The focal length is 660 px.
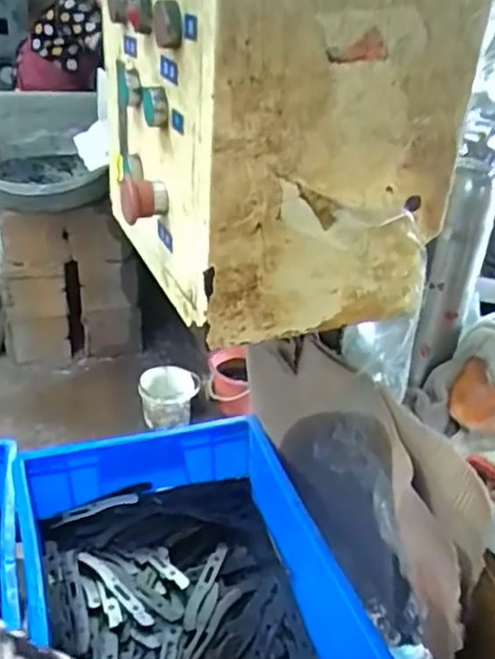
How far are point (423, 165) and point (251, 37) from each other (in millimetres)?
174

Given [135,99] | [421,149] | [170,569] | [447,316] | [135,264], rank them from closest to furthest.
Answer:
1. [421,149]
2. [135,99]
3. [447,316]
4. [170,569]
5. [135,264]

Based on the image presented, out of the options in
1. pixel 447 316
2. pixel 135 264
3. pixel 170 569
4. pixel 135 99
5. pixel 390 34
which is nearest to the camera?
pixel 390 34

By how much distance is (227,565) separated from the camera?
0.773 metres

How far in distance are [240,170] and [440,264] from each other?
27.6cm

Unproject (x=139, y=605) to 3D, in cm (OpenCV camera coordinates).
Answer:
(-11.4, 29.2, 69.5)

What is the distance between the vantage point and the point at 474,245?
0.622 m

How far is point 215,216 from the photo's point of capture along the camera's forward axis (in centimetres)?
45.2

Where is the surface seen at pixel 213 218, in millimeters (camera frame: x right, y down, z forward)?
(-23, -76, 453)

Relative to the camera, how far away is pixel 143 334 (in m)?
2.444

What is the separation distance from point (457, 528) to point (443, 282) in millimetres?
247

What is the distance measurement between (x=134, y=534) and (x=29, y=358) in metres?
1.655

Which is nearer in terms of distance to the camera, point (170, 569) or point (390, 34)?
point (390, 34)

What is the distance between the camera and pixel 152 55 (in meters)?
0.538

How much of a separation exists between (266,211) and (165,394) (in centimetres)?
158.9

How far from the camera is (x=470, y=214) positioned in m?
0.611

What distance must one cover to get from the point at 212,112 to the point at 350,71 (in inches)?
3.91

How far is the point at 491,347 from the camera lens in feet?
2.121

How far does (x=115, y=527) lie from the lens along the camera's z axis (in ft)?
2.623

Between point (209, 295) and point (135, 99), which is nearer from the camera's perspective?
point (209, 295)

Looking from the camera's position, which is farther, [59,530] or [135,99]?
[59,530]

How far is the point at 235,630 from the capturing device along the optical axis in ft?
2.317

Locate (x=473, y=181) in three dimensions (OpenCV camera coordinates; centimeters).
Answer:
(20.5, -13.4, 59.5)
